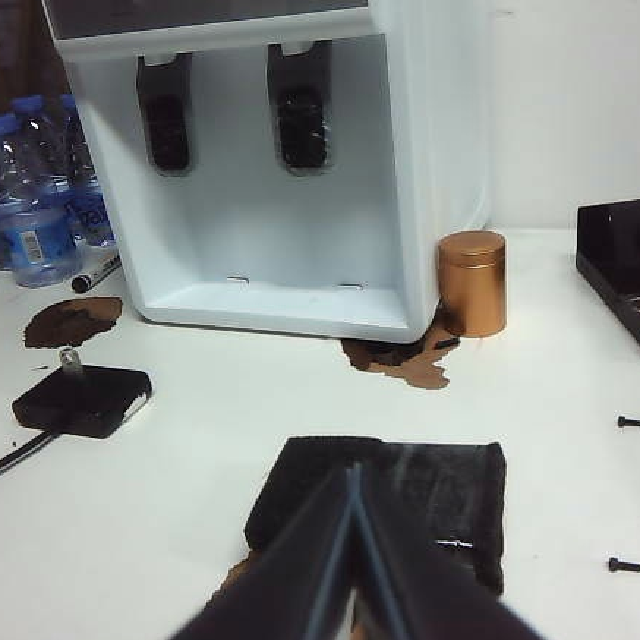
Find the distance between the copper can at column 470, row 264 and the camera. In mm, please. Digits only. 451
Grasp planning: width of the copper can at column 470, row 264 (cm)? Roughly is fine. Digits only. 4
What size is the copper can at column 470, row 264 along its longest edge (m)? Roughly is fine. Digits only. 0.07
